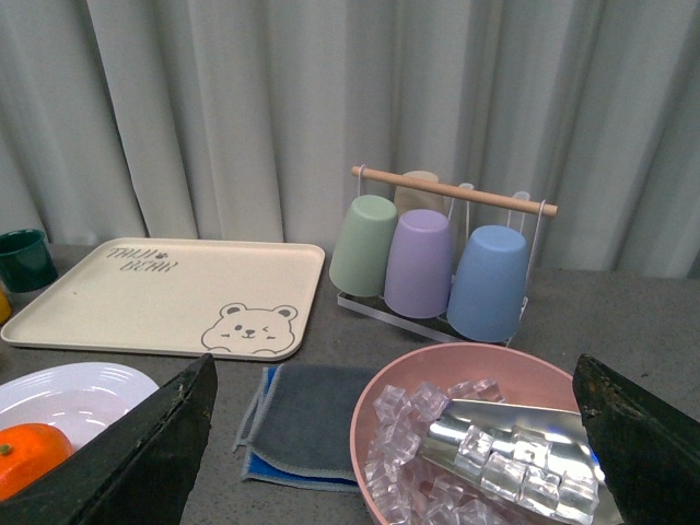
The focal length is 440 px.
| point-to-point distance point (377, 213)–the pink bowl seen at (377, 409) | 222 mm |
| the pink bowl seen at (377, 409) observed depth | 348 mm |
| the plate seen at (82, 384) camera distance | 443 mm |
| estimated depth of point (109, 198) | 705 mm |
